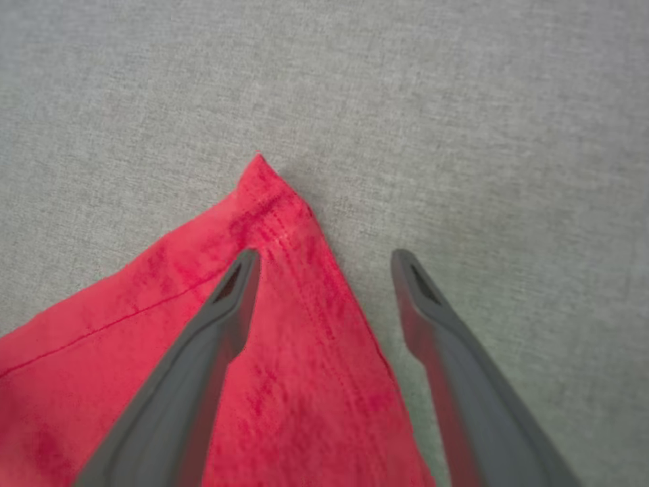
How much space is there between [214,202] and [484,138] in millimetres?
115

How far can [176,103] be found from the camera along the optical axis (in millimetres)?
157

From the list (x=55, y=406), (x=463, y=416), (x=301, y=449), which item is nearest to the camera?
(x=463, y=416)

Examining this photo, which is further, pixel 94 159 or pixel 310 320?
pixel 94 159

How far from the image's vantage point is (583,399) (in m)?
0.11

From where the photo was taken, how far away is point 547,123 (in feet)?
0.42

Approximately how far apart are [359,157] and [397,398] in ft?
0.31

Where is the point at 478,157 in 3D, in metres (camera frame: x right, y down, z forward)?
(0.061, -0.034, 0.131)

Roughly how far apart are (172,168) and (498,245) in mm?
143

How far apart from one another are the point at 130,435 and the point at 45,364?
0.14 meters

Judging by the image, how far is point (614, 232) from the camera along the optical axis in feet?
0.39

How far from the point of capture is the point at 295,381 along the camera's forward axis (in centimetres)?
12.5

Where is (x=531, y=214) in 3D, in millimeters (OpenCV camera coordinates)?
(78, -11, 124)

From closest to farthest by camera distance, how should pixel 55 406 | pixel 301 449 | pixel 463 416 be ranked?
1. pixel 463 416
2. pixel 301 449
3. pixel 55 406

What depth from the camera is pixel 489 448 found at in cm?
5.6

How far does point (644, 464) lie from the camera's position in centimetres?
11.0

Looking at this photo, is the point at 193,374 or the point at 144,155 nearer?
the point at 193,374

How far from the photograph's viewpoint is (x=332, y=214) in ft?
0.45

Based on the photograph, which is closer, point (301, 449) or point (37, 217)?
point (301, 449)

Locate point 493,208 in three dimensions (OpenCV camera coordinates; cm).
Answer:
(6.5, -1.3, 12.7)

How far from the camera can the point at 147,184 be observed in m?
0.15

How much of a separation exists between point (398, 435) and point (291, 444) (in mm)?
39

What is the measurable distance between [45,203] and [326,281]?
149 millimetres
